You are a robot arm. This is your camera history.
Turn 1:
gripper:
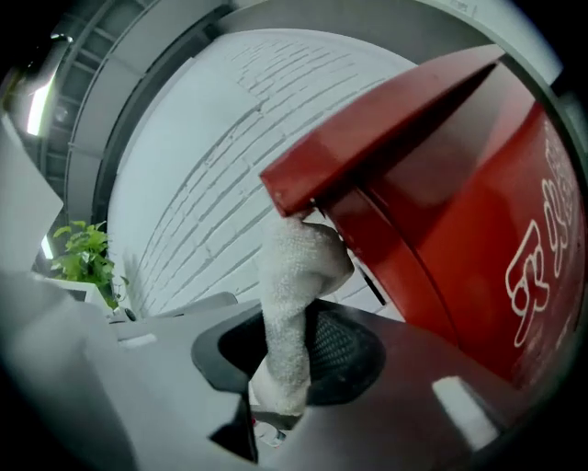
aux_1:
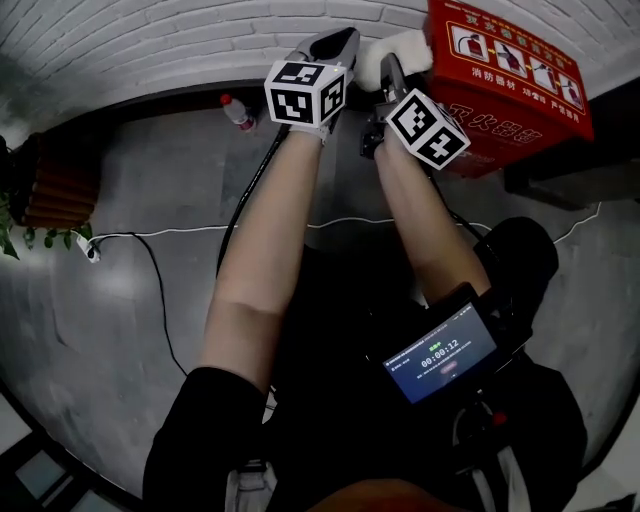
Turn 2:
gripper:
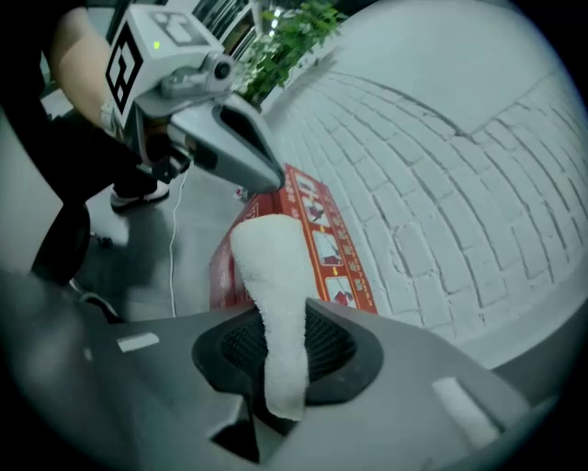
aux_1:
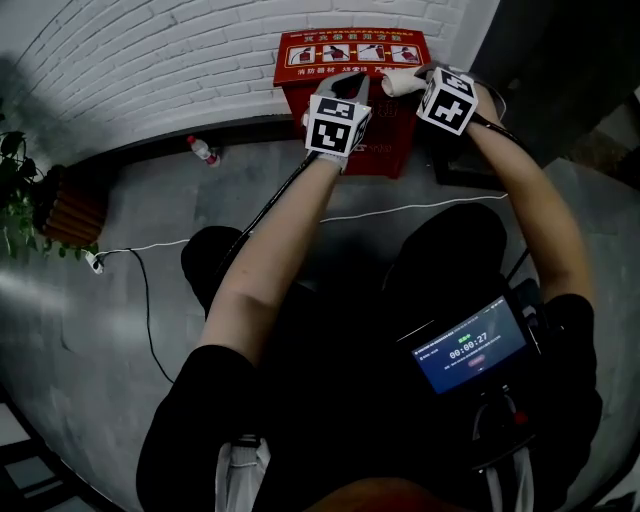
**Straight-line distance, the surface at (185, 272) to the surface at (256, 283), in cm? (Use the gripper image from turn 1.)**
30.5

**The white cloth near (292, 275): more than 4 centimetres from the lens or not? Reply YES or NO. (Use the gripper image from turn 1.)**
YES.

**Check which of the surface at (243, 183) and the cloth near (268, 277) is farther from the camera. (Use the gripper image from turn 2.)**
surface at (243, 183)

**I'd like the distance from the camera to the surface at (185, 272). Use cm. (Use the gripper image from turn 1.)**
40.4

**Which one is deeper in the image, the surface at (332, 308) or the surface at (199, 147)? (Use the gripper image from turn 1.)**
surface at (199, 147)

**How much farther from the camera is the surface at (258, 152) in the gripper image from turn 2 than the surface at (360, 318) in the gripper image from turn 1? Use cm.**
4.2

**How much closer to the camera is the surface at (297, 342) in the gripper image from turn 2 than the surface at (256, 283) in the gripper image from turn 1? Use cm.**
23.6

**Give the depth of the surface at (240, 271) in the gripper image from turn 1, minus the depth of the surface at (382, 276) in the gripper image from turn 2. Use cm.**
4.5

